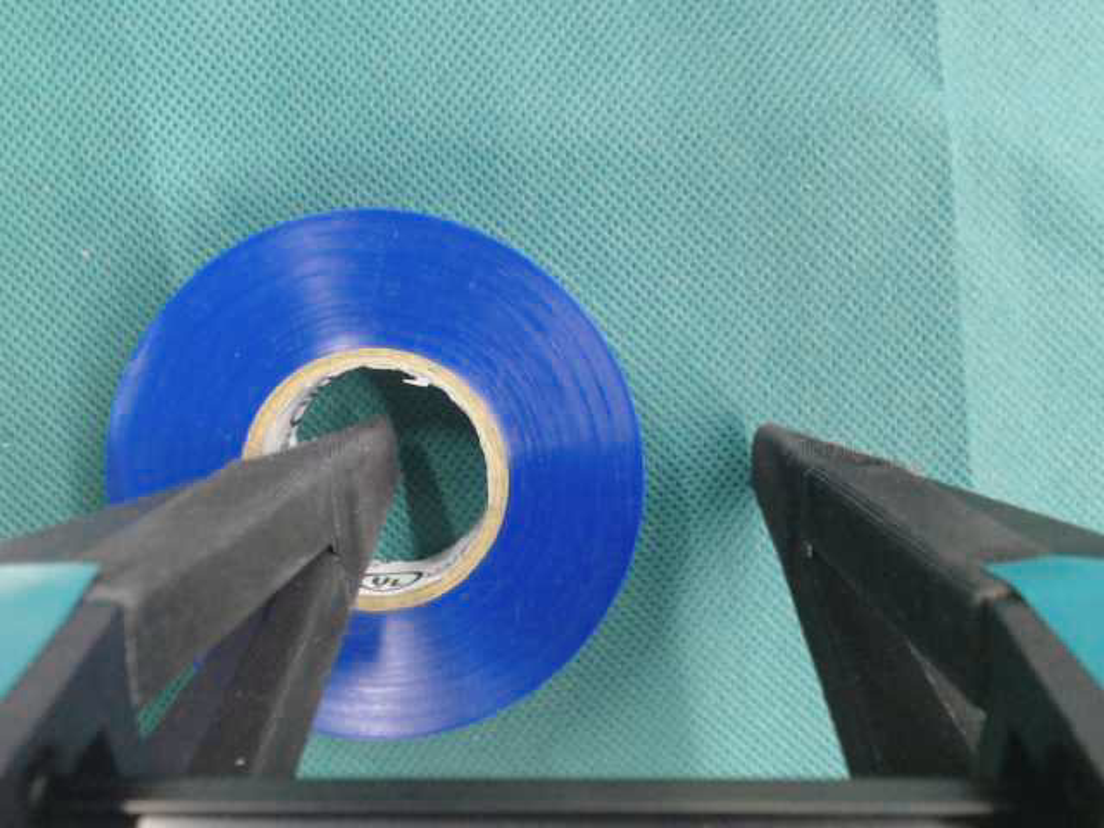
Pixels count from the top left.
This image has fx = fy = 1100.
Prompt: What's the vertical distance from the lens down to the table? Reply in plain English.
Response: It's 6.5 in up.

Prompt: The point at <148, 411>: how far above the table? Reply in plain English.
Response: Its height is 0.7 in.

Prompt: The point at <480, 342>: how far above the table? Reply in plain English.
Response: Its height is 0.7 in.

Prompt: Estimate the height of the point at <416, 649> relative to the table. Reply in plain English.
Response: Its height is 0.7 in.

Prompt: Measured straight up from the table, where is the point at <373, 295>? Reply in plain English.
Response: Its height is 0.7 in.

